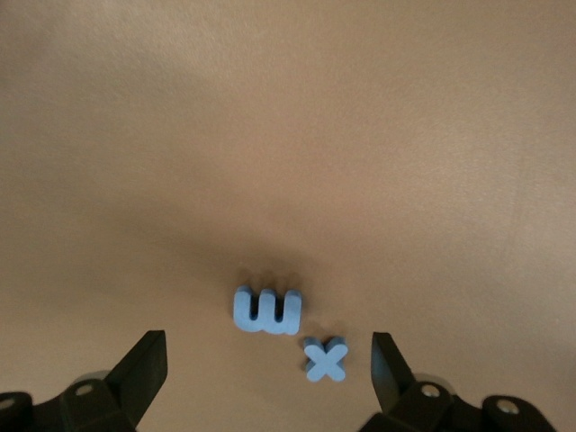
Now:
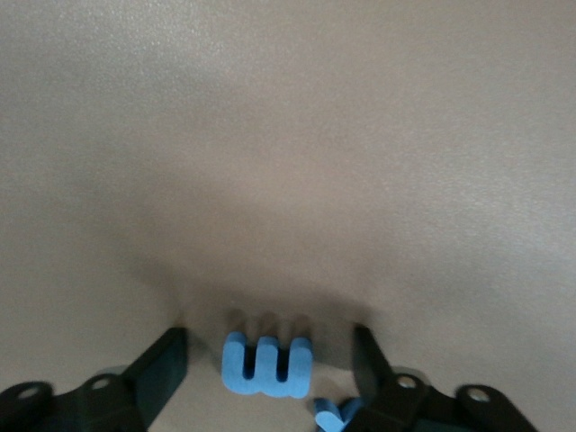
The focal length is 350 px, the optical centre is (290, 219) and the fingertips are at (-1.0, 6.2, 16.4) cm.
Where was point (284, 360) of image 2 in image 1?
[280, 306]
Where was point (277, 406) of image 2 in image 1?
[275, 340]
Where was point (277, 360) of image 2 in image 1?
[275, 306]
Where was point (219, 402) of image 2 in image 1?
[230, 337]
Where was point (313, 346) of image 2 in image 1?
[302, 296]
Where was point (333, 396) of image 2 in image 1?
[318, 335]
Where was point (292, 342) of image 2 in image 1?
[287, 293]
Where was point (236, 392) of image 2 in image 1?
[244, 330]
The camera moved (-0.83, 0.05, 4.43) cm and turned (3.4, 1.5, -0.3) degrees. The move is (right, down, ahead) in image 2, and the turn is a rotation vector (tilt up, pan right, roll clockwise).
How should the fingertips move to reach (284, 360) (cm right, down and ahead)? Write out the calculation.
Same point in image 1: (280, 306)
Lens distortion: small
Without the rotation = (280, 306) rotated by (-3.4, -1.5, 0.3) degrees = (270, 328)
Parallax in y = 328 − 360 = -32 px
Pixels from centre = 328 − 219 = 109 px
Depth = (focal length × move down − pixels from centre × move ahead) / parallax = (350 × 0.05 − 109 × 4.43) / (-32) = (17.5 − 482.87) / (-32) = -465.37 / (-32) = 14.5 cm
Right of the camera = (x − centre x) × depth / focal length = (284 − 290) × 14.5 / 350 = -0.2 cm
Down from the camera = (y − centre y) × depth / focal length = (360 − 219) × 14.5 / 350 = 5.8 cm
From the fingertips = (right, down, depth) − fingertips = (-0.2, 5.8, 14.5) − (-1.0, 6.2, 16.4) = (0.8, -0.4, -1.9) cm
Between the fingers? yes
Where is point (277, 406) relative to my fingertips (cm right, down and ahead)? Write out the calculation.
Same point in image 1: (275, 340)
Lens distortion: small
Without the rotation = (275, 340) rotated by (-3.4, -1.5, 0.3) degrees = (265, 364)
Parallax in y = 364 − 406 = -42 px
Pixels from centre = 364 − 219 = 145 px
Depth = (focal length × move down − pixels from centre × move ahead) / parallax = (350 × 0.05 − 145 × 4.43) / (-42) = (17.5 − 642.35) / (-42) = -624.85 / (-42) = 14.9 cm
Right of the camera = (x − centre x) × depth / focal length = (277 − 290) × 14.9 / 350 = -0.6 cm
Down from the camera = (y − centre y) × depth / focal length = (406 − 219) × 14.9 / 350 = 8.0 cm
From the fingertips = (right, down, depth) − fingertips = (-0.6, 8.0, 14.9) − (-1.0, 6.2, 16.4) = (0.4, 1.8, -1.5) cm
Between the fingers? maybe
